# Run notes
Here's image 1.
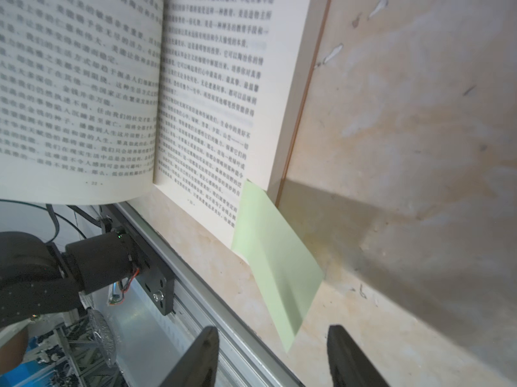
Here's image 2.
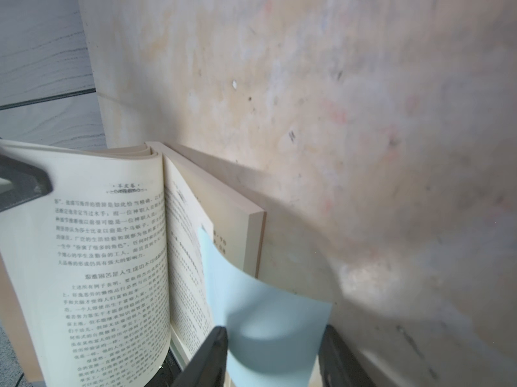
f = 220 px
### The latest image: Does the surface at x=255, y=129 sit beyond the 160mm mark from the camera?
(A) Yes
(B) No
B

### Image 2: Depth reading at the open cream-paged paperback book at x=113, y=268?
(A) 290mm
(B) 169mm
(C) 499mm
B

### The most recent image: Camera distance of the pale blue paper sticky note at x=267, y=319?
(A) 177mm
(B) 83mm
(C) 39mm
B

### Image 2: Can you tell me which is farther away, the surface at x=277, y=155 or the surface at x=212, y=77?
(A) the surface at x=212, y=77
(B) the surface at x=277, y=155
A

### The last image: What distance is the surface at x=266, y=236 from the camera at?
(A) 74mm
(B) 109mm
B

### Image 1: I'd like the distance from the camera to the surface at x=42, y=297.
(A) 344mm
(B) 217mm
B

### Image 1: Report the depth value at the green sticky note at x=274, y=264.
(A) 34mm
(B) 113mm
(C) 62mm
B

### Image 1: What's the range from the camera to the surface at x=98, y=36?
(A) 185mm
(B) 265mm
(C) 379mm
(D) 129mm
D

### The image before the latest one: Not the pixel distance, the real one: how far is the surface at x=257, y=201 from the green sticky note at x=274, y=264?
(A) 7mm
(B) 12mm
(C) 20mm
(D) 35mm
D

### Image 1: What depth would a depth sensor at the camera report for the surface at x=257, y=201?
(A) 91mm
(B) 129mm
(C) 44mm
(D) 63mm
B

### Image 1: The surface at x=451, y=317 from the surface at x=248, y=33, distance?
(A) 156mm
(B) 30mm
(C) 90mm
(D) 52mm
A

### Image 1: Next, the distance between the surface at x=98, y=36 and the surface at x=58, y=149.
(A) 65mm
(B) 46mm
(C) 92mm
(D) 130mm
A

